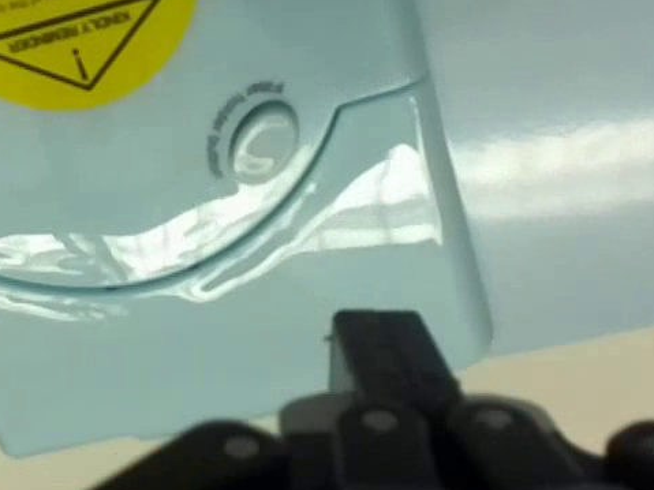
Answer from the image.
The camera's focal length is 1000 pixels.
Is the small round pale blue button at (x=264, y=143) more remote from the camera than the surface at (x=178, y=445)? (Y/N) Y.
